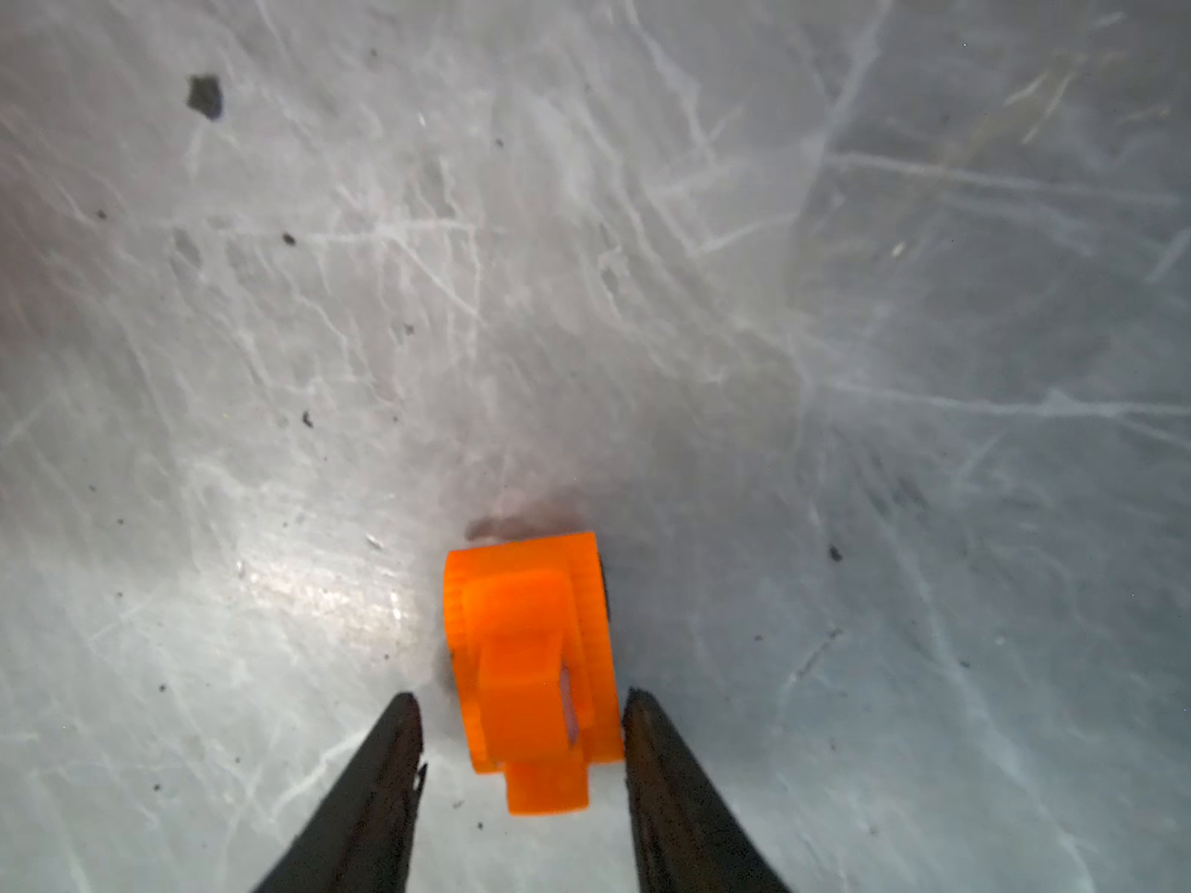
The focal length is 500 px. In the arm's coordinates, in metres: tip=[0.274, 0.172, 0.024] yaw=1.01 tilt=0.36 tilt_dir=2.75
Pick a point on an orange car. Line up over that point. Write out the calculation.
Orange car: at (528, 657)
Going straight down, the gripper lands at: (516, 717)
Offset right in the image ≈ 0.002 m
Offset up in the image ≈ 0.020 m
Image right, in the arm's axes = (cos(yaw), sin(yaw)) = (cos(1.01), sin(1.01)) = (0.532, 0.847)
Image up, in the arm's axes = (-sin(yaw), cos(yaw)) = (-0.847, 0.532)
Move = offset right × image right + offset up × image up = 0.002 × (0.532, 0.847) + 0.020 × (-0.847, 0.532) = (-0.016, 0.012) m
Target = tip + move = (0.274, 0.172) + (-0.016, 0.012) = (0.258, 0.184) m
Distance to move = √((-0.016)² + 0.012²) = 0.02000 m
Lined up before the move (within 0.02 m)? 0.02000 ≥ 0.02, so no
